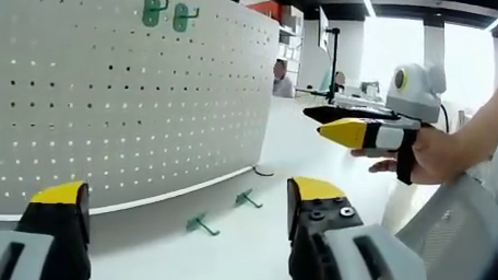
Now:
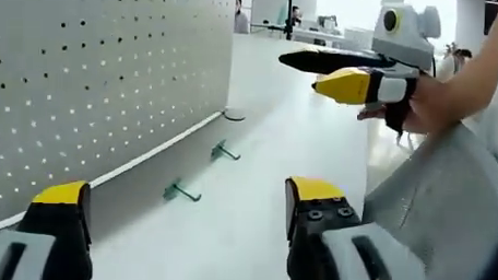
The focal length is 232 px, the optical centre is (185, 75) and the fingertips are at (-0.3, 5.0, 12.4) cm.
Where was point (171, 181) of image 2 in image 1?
[195, 216]
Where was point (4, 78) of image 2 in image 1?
[54, 99]
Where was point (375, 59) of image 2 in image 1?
[385, 115]
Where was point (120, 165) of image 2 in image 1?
[145, 197]
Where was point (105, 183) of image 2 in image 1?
[129, 209]
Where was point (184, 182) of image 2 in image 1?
[206, 218]
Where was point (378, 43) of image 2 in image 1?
[390, 100]
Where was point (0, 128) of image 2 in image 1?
[41, 138]
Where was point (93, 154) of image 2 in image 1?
[118, 182]
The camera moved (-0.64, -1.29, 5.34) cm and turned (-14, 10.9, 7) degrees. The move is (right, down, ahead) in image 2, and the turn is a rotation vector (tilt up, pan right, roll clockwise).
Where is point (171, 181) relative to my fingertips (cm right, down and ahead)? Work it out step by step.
In image 1: (195, 216)
Lens distortion: too large to triangulate
Depth by eye ≈ 32.0 cm
Right of the camera ≈ -2.1 cm
Down from the camera ≈ 15.8 cm
Offset = (right, down, depth) - fingertips = (-2.1, 15.8, 32.0) - (-0.3, 5.0, 12.4) = (-1.8, 10.8, 19.6) cm
Between the fingers? no
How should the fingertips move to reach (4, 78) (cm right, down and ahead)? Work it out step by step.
In image 1: (54, 99)
Lens distortion: too large to triangulate
Depth by eye ≈ 18.2 cm
Right of the camera ≈ -18.4 cm
Down from the camera ≈ 0.3 cm
Offset = (right, down, depth) - fingertips = (-18.4, 0.3, 18.2) - (-0.3, 5.0, 12.4) = (-18.1, -4.7, 5.8) cm
Between the fingers? no
